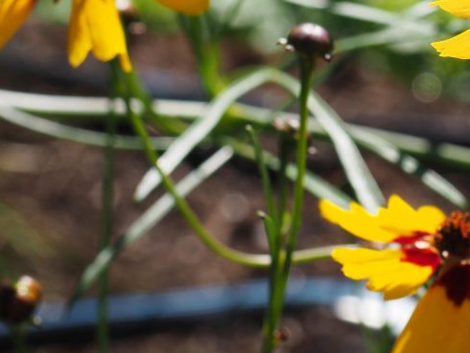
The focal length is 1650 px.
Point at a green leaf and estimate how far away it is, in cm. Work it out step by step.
Pixel: (149, 219)
Opposite edges: (70, 297), (230, 147)
Apparent size = √((230 - 70)² + (297 - 147)²) = 219 px
True size ≈ 2.7 cm
Distance = focal length × true size / apparent size = 1650 × 2.7 / 219 = 20.3 cm
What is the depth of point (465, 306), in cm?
17.3
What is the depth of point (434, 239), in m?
0.181
